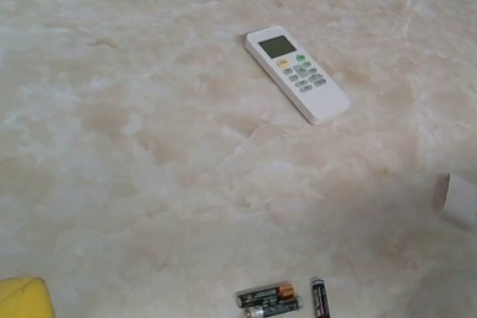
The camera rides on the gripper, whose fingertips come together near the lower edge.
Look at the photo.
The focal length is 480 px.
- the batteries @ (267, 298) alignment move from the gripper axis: 18 mm to the left, then 200 mm down
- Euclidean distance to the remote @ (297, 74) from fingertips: 430 mm
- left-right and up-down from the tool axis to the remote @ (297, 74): 5 mm to the right, then 101 mm down
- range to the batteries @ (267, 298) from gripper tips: 282 mm
